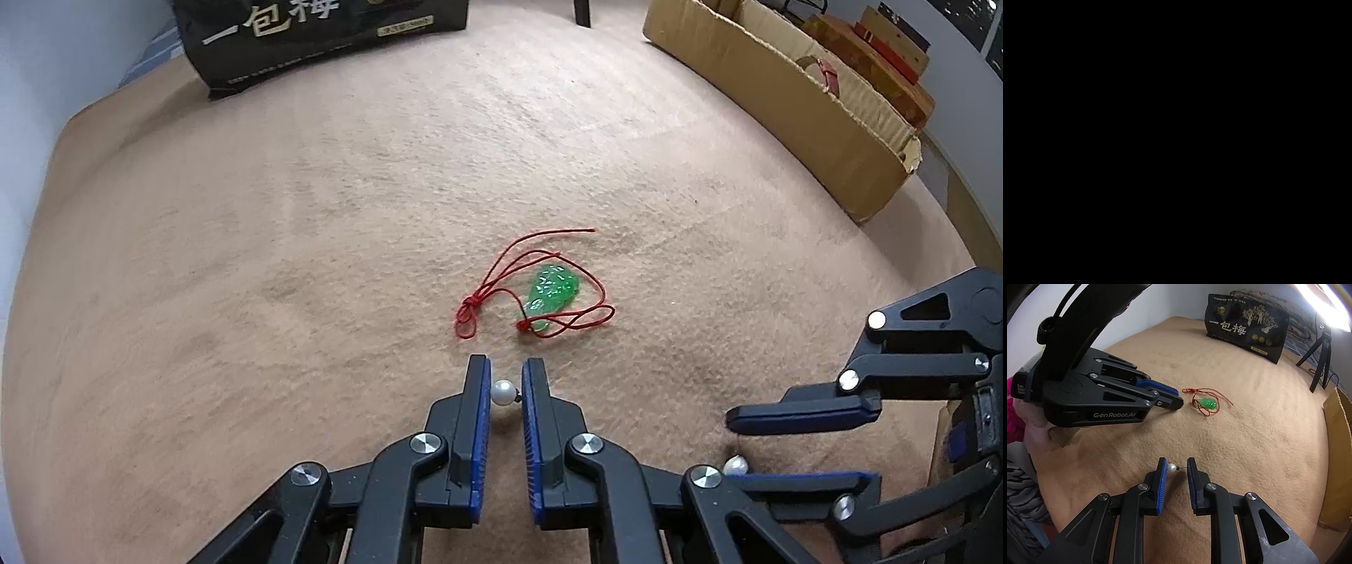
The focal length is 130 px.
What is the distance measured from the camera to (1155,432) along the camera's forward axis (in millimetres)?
156

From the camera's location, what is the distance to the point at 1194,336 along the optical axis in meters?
0.333

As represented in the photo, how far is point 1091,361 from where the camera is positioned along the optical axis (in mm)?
95

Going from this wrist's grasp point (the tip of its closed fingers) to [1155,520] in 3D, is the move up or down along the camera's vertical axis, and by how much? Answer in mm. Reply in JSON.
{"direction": "down", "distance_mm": 51}

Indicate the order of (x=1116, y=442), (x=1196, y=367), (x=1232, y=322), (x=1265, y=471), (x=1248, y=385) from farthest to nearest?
(x=1232, y=322) → (x=1196, y=367) → (x=1248, y=385) → (x=1116, y=442) → (x=1265, y=471)

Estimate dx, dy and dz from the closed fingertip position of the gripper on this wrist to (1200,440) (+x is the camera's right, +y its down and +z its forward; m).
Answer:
(0.025, -0.022, 0.014)

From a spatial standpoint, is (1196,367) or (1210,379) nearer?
(1210,379)

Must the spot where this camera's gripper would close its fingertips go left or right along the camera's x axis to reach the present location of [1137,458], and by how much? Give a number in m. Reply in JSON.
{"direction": "left", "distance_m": 0.044}

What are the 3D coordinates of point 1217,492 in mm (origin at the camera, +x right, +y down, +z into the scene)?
(24, 39, 70)

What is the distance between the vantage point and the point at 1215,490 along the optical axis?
2.84 inches

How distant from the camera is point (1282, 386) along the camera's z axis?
188 millimetres

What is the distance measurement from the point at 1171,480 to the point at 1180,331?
0.454 metres

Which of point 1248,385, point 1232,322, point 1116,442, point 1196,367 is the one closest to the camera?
point 1116,442

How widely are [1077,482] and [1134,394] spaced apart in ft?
0.450

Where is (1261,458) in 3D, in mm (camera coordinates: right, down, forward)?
(94, 34, 122)

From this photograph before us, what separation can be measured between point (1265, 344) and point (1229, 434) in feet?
0.914

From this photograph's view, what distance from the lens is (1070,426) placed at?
2.53 inches

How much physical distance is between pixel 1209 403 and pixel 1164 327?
0.438m

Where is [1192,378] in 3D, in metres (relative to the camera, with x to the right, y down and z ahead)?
(0.026, -0.079, 0.205)

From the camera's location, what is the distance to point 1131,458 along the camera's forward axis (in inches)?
5.50

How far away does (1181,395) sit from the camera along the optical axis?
0.184 metres

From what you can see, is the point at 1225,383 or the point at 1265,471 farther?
the point at 1225,383

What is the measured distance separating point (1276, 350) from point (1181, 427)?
31.0 centimetres

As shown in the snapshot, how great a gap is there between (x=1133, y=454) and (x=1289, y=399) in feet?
0.858

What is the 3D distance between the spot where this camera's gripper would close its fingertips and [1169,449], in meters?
0.020

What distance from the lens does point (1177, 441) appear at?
146mm

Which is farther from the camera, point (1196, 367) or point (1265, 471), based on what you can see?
point (1196, 367)
